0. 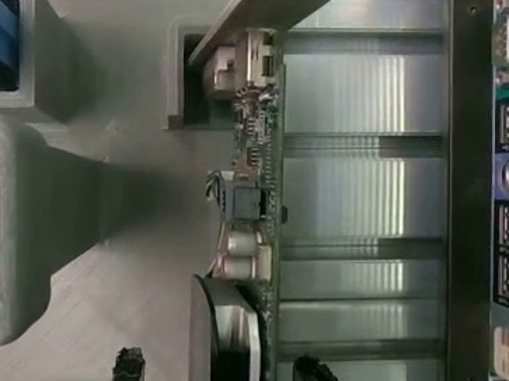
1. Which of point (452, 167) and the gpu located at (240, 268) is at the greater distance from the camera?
Point (452, 167) is the more distant one.
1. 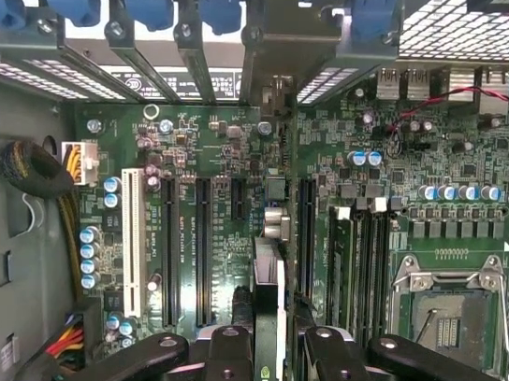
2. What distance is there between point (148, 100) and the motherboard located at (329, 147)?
About 11.0 cm apart.
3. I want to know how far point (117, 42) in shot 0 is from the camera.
The depth is 20.1 cm.
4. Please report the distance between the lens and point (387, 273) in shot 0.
Roughly 22.1 cm from the viewpoint.
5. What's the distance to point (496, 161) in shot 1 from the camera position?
Estimated at 23.1 cm.
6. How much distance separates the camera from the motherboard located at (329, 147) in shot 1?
Maybe 22.4 cm.
